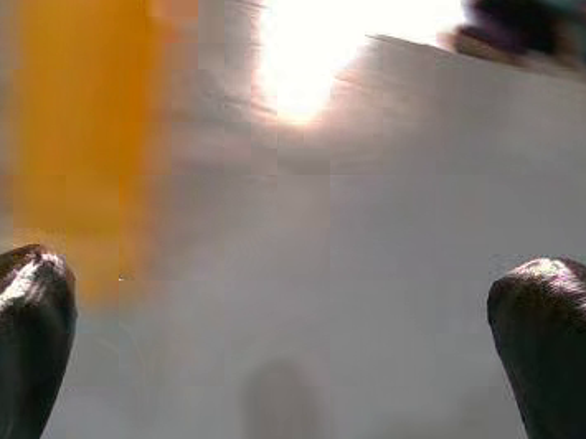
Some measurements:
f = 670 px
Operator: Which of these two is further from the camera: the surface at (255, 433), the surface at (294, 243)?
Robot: The surface at (294, 243)
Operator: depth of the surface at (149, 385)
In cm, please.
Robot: Around 21 centimeters
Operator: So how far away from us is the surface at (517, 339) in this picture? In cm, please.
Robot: Around 10 centimeters
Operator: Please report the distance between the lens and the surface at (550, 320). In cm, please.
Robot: Around 9 centimeters
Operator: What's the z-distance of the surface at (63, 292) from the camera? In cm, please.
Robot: Around 9 centimeters
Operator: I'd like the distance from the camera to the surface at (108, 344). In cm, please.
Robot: Around 22 centimeters
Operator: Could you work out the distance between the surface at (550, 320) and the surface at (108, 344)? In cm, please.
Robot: Around 17 centimeters
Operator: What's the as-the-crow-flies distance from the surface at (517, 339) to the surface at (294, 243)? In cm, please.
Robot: Around 22 centimeters
